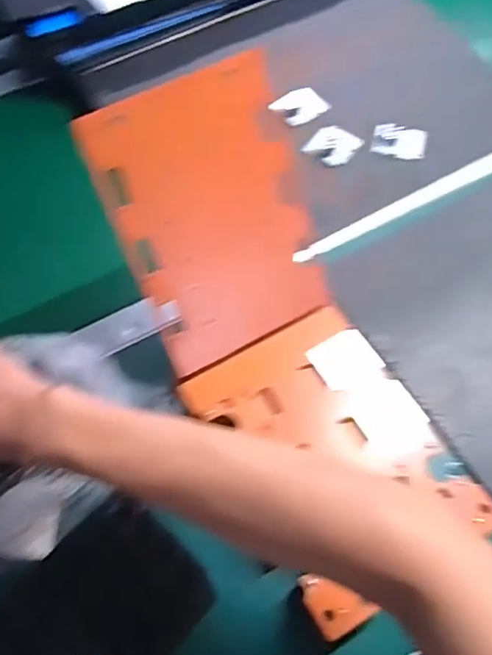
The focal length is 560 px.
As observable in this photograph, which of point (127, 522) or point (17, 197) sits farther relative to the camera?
point (17, 197)

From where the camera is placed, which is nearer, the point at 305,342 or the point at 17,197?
the point at 305,342

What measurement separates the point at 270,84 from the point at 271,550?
61.9cm

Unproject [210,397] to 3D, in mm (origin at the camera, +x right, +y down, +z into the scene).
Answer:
(-34, 63, 509)

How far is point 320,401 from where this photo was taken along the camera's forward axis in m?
0.516

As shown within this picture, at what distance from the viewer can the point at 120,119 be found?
16.05 inches

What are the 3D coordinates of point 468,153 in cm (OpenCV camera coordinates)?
(26.1, -20.9, 68.2)

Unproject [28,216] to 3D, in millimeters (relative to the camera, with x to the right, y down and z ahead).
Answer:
(-362, -185, 887)

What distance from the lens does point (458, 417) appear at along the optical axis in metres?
0.551

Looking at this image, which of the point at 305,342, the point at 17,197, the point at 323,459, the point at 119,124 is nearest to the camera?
the point at 323,459

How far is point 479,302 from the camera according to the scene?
0.596 metres

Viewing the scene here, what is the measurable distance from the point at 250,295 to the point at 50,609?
306 mm

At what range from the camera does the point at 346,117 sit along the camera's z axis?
0.730m

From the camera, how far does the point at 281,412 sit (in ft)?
1.660

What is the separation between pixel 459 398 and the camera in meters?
0.559

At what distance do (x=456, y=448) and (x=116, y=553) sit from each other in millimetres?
318

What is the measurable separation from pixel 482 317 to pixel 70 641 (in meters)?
0.478

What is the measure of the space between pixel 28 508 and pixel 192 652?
172 mm

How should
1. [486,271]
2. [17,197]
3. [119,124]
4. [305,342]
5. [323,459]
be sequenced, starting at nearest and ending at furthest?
[323,459] → [119,124] → [305,342] → [486,271] → [17,197]

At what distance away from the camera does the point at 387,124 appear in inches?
26.78

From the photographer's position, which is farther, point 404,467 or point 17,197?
point 17,197

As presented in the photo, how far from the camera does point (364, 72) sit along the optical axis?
706 mm

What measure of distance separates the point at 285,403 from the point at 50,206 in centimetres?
59.2
